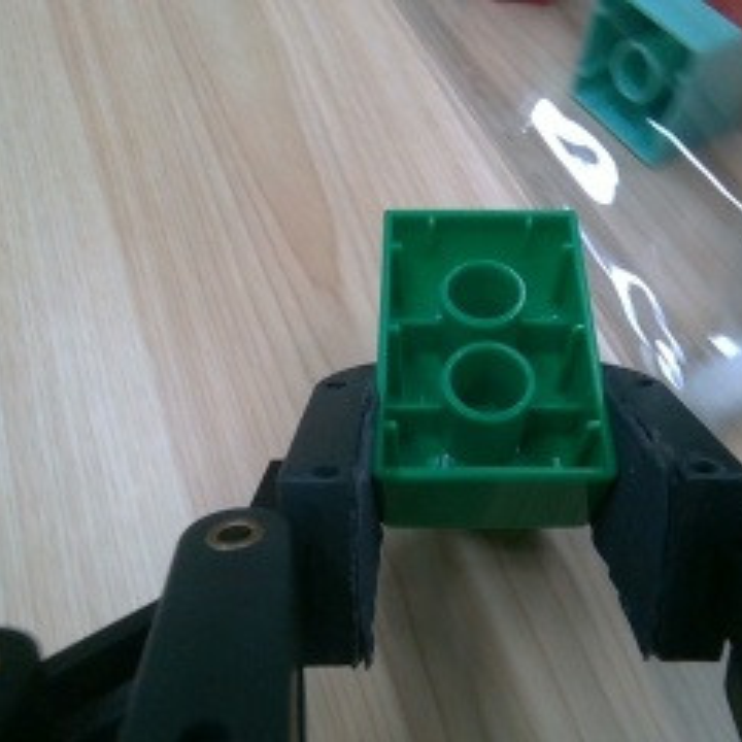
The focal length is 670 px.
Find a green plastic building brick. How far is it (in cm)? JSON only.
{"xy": [527, 434], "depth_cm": 8.7}
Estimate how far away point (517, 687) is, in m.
0.11
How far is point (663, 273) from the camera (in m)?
0.15
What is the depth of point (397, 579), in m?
0.11
